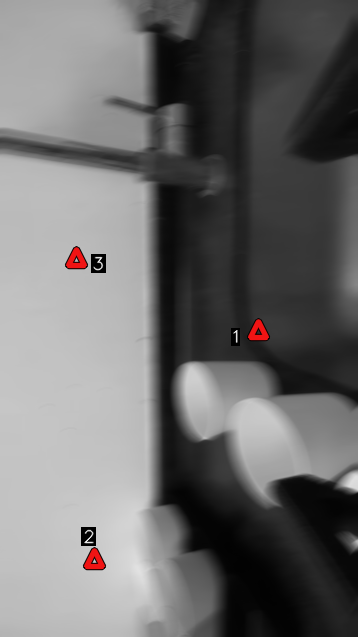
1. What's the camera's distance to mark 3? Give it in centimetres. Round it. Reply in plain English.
The camera sees mark 3 at a depth of 45 cm.
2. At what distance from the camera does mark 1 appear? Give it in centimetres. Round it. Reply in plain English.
From where the picture was taken, mark 1 is about 36 cm away.
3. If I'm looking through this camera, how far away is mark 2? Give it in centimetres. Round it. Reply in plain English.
From the lens, mark 2 is about 51 cm away.
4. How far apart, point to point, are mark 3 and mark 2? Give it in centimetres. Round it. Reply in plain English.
As the crow flies, mark 3 to mark 2 is 47 cm.
